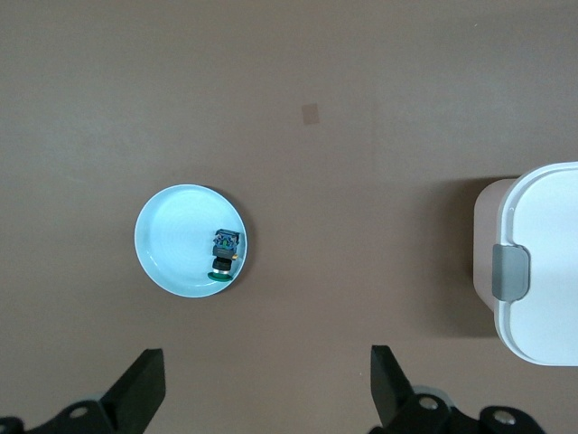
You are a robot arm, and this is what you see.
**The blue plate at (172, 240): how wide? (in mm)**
Around 185 mm.

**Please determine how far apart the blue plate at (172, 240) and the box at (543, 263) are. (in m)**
Around 0.516 m.

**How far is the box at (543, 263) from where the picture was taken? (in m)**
Around 0.395 m.

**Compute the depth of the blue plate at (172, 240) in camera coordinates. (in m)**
Around 0.577 m.

